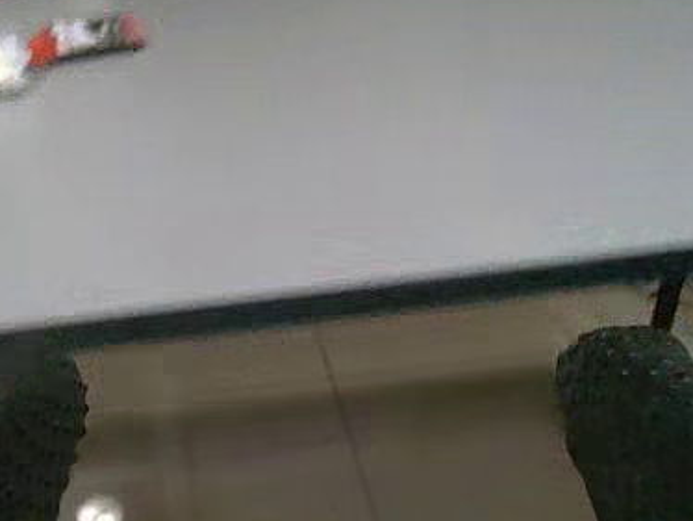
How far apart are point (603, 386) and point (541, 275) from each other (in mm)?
209

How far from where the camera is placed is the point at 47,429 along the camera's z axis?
0.086m

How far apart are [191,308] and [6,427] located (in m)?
0.199

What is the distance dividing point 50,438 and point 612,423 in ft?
0.220

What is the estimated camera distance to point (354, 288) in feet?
0.933

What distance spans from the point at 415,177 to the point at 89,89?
0.841 feet

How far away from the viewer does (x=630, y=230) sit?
319mm

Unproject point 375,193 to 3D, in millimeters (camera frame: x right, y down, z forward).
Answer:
(13, -30, 354)

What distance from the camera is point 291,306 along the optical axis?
11.11 inches

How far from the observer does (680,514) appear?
0.076 m

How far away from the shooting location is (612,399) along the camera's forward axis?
9.2 centimetres

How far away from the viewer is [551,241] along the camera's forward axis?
312 mm

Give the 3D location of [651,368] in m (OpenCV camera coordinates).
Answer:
(0.033, 0.012, 0.086)

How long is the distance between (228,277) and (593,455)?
8.34 inches

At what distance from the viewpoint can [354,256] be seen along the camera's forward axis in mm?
305

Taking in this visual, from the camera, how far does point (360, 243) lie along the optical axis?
1.032 feet

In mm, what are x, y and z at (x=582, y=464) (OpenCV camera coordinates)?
(30, 26, 99)
